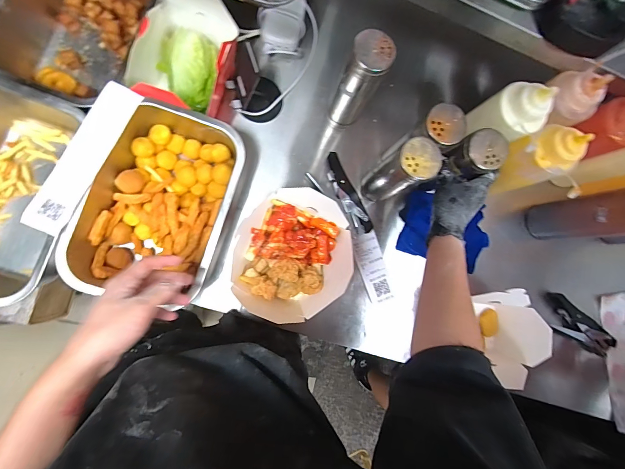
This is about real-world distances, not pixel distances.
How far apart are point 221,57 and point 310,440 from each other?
1.739 ft

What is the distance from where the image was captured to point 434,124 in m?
0.47

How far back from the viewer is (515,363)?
61.4 cm

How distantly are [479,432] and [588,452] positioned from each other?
0.56 m

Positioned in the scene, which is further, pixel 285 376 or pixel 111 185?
pixel 111 185

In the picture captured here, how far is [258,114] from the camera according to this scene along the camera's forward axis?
2.032 ft

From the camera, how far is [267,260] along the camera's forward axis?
577mm

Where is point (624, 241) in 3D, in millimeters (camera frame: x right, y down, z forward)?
(698, 15, 721)

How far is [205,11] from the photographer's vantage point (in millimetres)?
561

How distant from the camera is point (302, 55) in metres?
0.69

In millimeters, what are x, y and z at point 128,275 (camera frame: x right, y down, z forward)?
(-206, 46, 361)

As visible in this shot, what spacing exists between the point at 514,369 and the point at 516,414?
1.198ft

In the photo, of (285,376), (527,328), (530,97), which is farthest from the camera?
(527,328)

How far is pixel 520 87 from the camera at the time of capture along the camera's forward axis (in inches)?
18.44

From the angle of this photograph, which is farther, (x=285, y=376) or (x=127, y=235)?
(x=127, y=235)

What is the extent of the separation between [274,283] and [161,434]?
0.29 meters

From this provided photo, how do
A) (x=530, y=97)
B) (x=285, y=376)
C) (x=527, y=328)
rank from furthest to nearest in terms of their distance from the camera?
(x=527, y=328)
(x=530, y=97)
(x=285, y=376)

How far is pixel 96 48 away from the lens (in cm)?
59.6

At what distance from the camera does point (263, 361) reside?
1.321 feet

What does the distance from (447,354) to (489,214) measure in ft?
2.01

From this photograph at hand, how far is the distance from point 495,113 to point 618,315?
1.975 ft

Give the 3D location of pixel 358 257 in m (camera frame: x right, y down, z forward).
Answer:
(0.092, 0.045, 0.644)

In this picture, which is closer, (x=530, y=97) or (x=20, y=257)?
(x=530, y=97)
